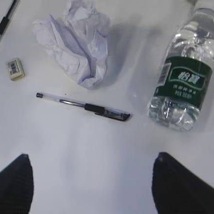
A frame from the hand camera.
Operator: How far would the fingers have to move in a straight line to touch the bottle at 186,79 in inches?
Robot: Approximately 8.4 in.
